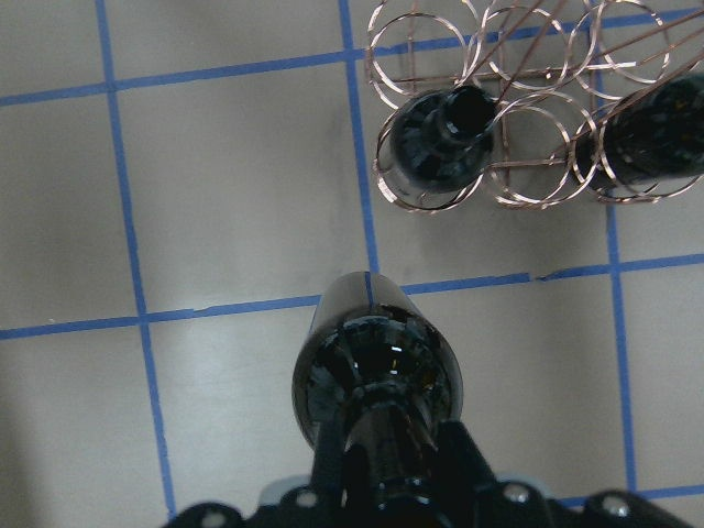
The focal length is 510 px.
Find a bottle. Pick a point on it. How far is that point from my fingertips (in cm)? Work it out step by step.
Where the fingertips would meet: pixel (392, 452), depth ≈ 16.0 cm
Bottle: pixel (426, 153), depth ≈ 33.3 cm
Ahead = object depth − fingertip depth = 33.3 − 16.0 = 17.3 cm
Right of the fingertips ≈ 3.3 cm
Down from the fingertips ≈ -13.0 cm
Straight-line distance = √(ahead² + right² + down²) = √(17.3² + 3.3² + (-13.0)²) = 21.9 cm
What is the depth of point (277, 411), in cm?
53.1
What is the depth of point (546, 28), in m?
0.487
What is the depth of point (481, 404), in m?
0.523
